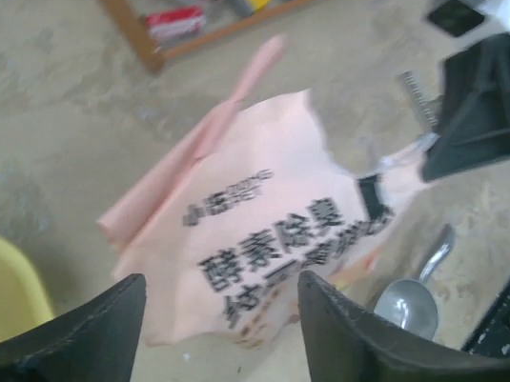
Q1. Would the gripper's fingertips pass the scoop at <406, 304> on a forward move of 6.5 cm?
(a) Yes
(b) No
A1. (b)

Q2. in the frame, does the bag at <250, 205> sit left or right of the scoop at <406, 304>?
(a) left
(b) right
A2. (a)

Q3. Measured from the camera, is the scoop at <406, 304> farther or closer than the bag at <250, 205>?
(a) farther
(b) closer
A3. (a)

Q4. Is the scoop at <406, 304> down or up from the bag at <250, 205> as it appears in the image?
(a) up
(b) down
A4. (b)

